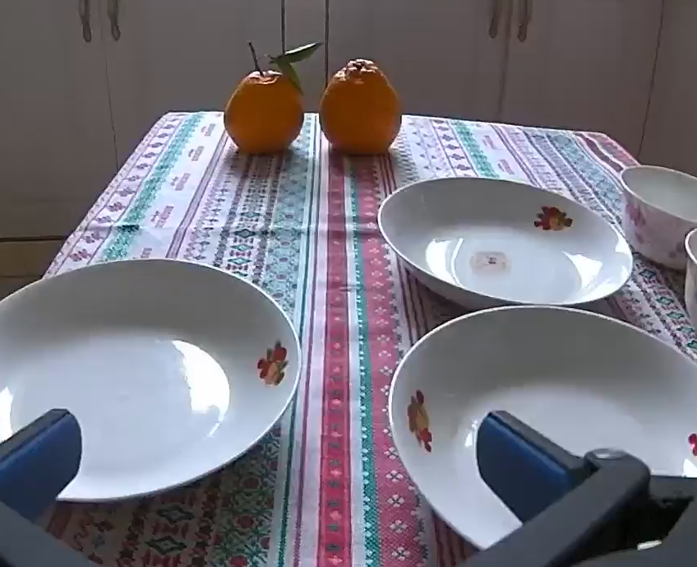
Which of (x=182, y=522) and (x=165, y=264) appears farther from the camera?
(x=165, y=264)

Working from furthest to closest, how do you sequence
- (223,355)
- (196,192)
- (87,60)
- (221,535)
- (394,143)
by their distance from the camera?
(87,60)
(394,143)
(196,192)
(223,355)
(221,535)

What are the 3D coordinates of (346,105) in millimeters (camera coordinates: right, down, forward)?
(0, -169, 570)

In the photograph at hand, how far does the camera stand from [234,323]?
33.3 centimetres

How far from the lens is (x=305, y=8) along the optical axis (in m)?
1.13

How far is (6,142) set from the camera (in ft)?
3.92

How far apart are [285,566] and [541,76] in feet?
4.06

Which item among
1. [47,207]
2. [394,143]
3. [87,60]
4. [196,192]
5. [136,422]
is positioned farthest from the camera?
[47,207]

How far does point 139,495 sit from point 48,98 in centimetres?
119.6

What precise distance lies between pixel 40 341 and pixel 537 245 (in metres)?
0.36

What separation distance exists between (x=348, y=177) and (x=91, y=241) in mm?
238

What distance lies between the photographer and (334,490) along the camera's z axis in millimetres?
263

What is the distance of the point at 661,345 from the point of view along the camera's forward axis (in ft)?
1.02

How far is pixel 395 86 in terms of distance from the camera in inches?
48.49

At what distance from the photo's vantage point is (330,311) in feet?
1.25

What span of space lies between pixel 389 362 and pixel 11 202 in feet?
4.11

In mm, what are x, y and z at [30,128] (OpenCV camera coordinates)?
(-690, -341, 1184)

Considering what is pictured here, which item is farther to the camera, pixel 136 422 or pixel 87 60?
pixel 87 60

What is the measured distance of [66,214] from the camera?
1307mm

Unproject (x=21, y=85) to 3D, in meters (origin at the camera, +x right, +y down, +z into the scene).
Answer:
(-0.692, -0.428, 1.130)

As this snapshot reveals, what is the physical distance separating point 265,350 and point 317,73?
999mm

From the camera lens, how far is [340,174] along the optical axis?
560mm
